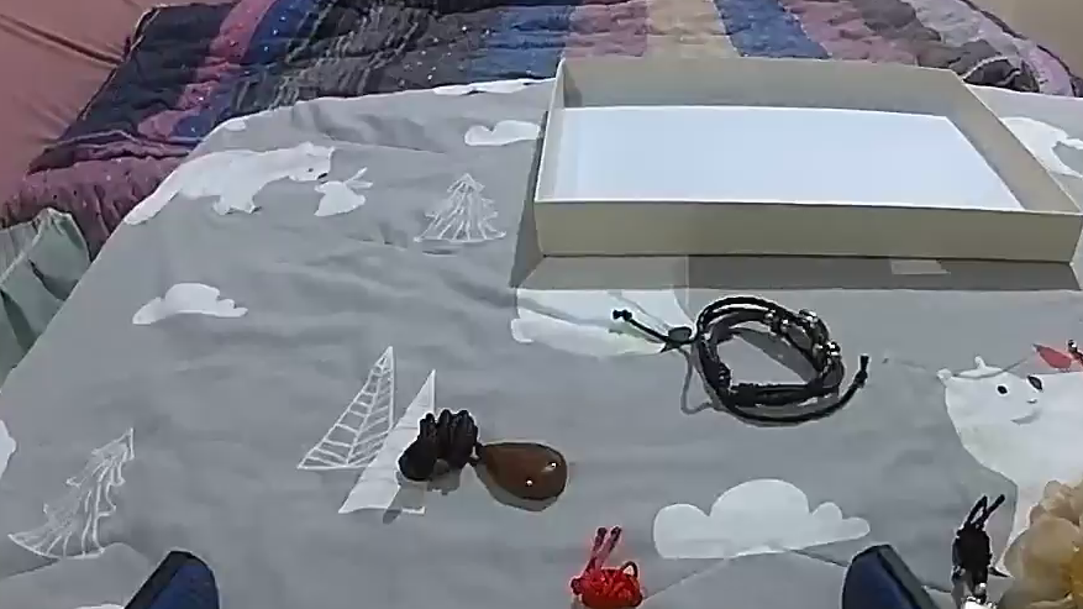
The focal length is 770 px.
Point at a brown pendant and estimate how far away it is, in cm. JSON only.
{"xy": [522, 470], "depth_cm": 29.9}
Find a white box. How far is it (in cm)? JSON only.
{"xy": [660, 157], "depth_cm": 50.8}
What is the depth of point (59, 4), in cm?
145.0
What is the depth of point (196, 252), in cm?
46.8
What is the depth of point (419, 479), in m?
0.305
